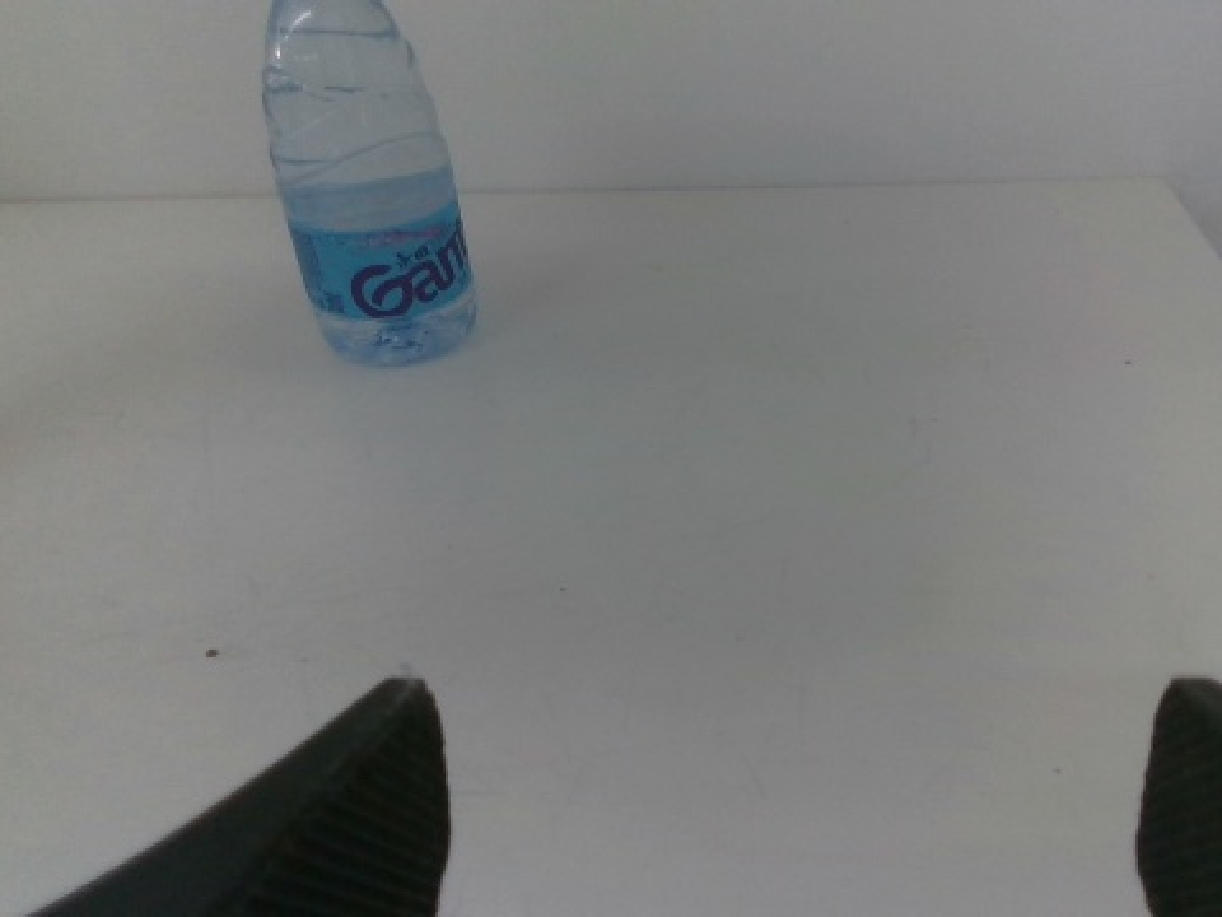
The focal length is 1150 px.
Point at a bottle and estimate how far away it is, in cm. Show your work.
Pixel: (357, 143)
Opposite edges: (282, 195), (448, 158)
Span in the image = √((448 − 282)² + (195 − 158)²) = 170 px
Actual span ≈ 6.4 cm
Distance = focal length × actual span / span in the image = 1150 × 6.4 / 170 = 43.3 cm
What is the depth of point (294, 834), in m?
0.085
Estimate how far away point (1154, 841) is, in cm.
11.6
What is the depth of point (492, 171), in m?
0.622
